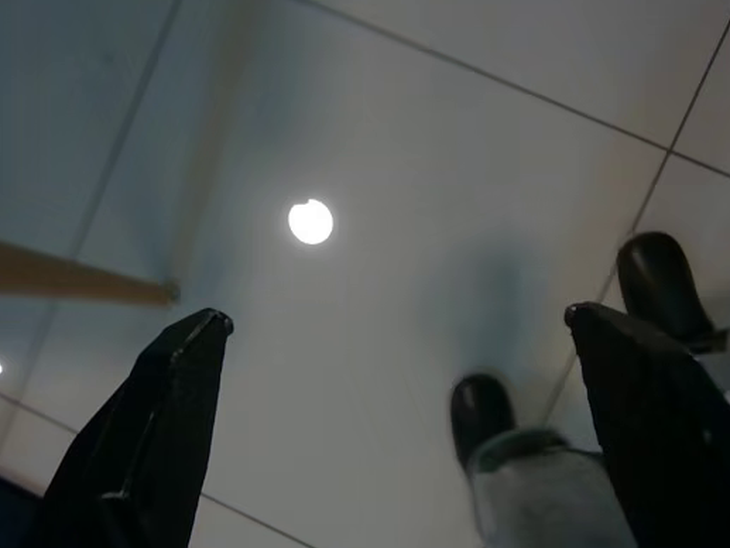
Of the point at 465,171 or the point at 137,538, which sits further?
the point at 465,171

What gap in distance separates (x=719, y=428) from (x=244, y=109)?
0.625m

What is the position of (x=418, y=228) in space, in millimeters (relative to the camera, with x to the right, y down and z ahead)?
(58, -50, 628)

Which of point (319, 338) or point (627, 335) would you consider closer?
point (627, 335)

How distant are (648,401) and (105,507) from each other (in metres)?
0.075

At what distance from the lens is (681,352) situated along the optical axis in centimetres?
8.7

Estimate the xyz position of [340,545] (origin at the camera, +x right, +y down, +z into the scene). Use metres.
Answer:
(-0.028, 0.310, 0.667)

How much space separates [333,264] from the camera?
63.7 cm

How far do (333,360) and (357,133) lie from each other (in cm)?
25.3

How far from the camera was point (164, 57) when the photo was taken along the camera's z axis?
654 millimetres

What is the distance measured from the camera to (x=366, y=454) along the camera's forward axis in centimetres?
65.1

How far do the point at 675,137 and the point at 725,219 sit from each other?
0.102 m

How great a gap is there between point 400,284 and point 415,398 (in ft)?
0.422

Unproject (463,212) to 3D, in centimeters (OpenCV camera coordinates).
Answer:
(10.6, -6.7, 62.5)

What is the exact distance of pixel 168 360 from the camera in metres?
0.085

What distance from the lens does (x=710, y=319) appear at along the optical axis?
63.1 centimetres

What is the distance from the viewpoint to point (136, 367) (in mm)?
85

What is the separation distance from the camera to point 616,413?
0.316 feet

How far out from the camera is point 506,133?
0.619 meters

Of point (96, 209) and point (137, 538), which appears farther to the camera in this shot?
point (96, 209)

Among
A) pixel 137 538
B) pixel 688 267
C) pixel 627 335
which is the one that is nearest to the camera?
pixel 137 538

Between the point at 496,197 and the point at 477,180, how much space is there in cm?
2.7

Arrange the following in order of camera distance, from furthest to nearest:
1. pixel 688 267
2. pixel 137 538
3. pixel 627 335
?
pixel 688 267 → pixel 627 335 → pixel 137 538
